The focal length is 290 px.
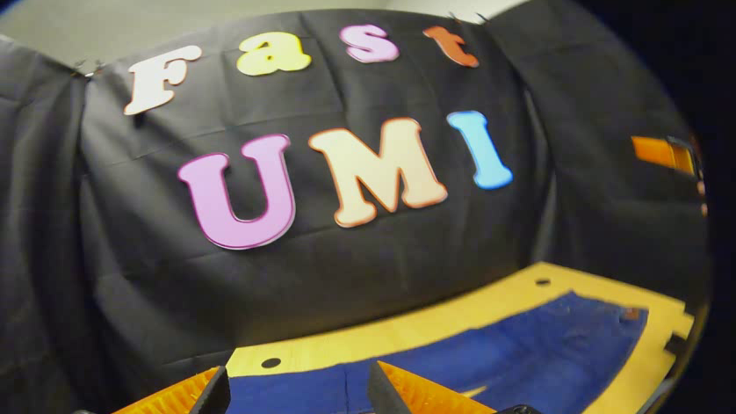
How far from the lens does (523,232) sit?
94.9 centimetres

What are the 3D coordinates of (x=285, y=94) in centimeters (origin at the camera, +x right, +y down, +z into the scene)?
(-23.3, -41.0, 79.7)

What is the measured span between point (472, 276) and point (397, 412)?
873 millimetres

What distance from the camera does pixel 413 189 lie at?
0.831 meters

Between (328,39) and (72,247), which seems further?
(328,39)

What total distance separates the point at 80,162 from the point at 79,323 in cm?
61.6

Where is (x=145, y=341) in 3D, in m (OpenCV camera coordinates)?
(-0.686, 0.471, 0.580)

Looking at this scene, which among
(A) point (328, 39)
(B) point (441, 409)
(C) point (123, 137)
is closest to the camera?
(B) point (441, 409)

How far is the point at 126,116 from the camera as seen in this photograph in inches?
25.32

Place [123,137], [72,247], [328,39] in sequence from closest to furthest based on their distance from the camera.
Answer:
[72,247] < [123,137] < [328,39]

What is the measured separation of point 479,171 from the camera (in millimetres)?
894

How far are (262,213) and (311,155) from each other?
0.235m

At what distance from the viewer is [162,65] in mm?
695

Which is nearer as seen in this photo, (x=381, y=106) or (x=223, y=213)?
(x=223, y=213)

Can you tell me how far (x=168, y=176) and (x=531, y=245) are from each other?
1.281m

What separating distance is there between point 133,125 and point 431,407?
1.026 meters

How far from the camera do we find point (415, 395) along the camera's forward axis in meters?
0.098

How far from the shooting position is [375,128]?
2.810 feet

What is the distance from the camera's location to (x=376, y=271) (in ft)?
2.553

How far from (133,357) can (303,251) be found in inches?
28.18

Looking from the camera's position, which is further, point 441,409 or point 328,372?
point 328,372

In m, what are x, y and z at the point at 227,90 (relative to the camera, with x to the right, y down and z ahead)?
(-0.406, -0.438, 0.742)

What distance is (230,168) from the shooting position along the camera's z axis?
0.719 metres
